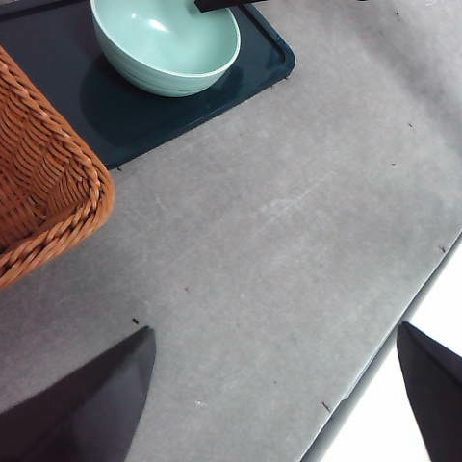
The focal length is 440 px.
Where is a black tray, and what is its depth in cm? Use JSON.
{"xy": [123, 120], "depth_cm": 36.4}
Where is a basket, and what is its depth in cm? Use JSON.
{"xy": [38, 192], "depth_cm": 29.9}
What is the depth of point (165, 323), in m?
0.316
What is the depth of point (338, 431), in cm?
33.8
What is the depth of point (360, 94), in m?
0.513
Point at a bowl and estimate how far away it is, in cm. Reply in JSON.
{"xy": [170, 48], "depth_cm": 41.3}
